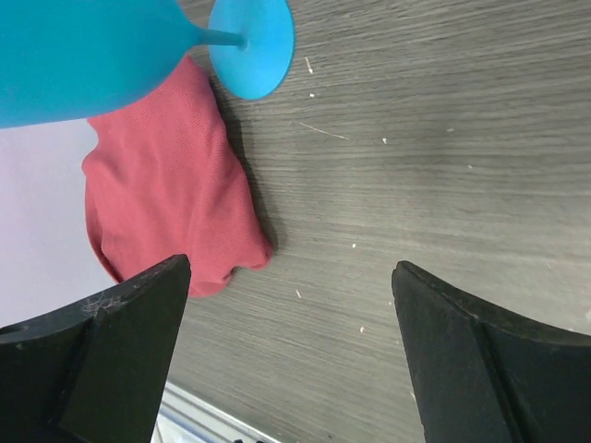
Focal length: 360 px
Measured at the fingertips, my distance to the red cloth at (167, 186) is 185 mm.
